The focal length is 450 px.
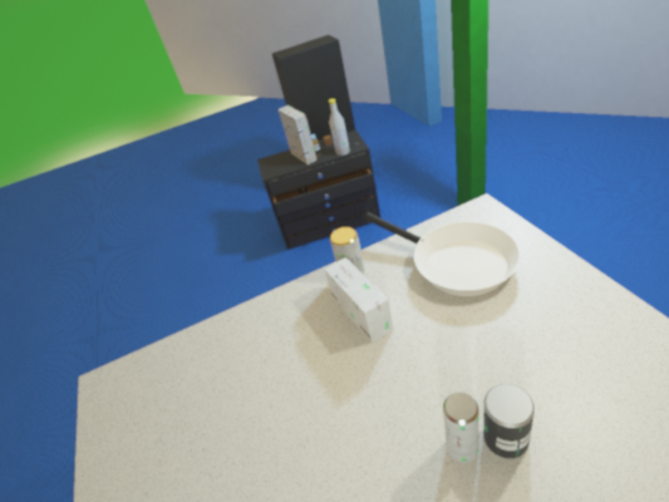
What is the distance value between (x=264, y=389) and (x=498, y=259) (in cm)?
61.3

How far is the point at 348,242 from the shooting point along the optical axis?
1.041 m

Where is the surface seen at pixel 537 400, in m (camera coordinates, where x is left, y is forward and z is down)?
(-0.361, 0.790, 0.266)

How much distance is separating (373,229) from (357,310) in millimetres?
1848

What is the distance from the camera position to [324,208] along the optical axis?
2.648 metres

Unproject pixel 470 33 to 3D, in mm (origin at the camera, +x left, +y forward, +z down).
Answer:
(-604, 1989, -969)

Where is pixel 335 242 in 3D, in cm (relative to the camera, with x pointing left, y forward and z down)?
(-0.4, 104.8, -1.9)

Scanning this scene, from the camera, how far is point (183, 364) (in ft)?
3.361

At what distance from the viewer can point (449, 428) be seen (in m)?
0.680

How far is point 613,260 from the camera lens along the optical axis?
86.12 inches

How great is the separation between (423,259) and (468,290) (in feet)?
0.552

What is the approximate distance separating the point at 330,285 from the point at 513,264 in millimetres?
419

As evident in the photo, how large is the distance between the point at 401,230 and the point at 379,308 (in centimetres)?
29.1

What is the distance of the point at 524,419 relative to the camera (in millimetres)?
660

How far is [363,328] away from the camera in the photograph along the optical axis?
966mm

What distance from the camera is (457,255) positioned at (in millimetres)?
1103

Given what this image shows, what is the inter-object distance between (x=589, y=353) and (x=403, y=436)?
0.386 m

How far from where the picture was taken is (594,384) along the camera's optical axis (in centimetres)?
79.0
